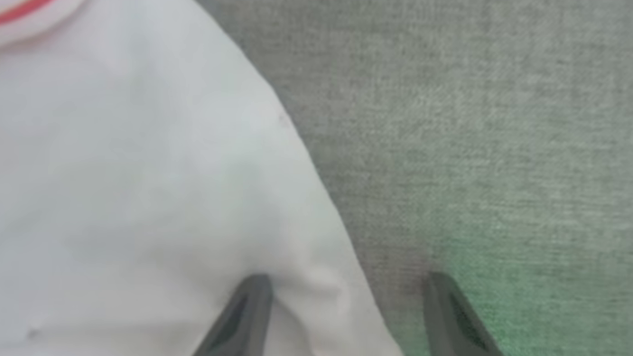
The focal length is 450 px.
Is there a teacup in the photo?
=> No, there's no teacup.
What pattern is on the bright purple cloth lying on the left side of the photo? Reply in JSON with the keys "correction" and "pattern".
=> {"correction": "The cloth on the left is white, not purple.", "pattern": "mostly plain"}
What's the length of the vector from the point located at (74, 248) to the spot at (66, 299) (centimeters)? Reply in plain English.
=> Best guess: 1.2 cm.
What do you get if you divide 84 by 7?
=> Dividing 84 by 7 gives 12.
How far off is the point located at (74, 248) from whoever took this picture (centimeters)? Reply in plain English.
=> Maybe 9.8 cm.
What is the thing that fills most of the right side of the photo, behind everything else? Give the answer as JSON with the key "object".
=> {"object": "a grey woven fabric surface"}
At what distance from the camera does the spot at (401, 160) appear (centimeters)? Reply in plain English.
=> Roughly 10.0 cm from the viewpoint.
